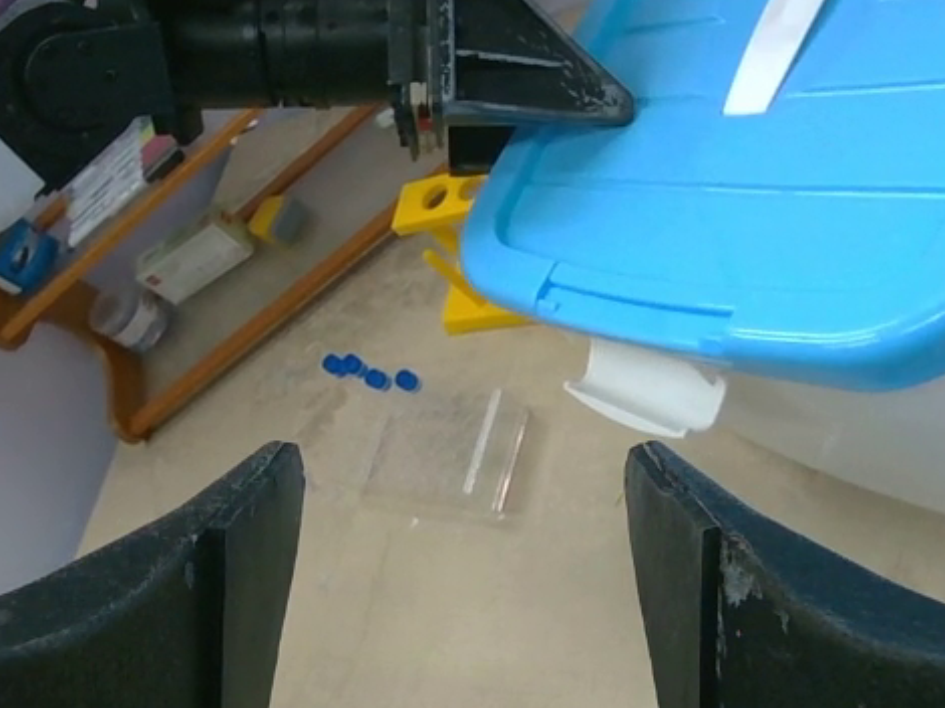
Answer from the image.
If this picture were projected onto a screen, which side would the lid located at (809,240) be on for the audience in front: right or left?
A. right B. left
A
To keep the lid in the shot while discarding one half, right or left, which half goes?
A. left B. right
A
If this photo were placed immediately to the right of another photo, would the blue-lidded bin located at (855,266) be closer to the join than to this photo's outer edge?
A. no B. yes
A
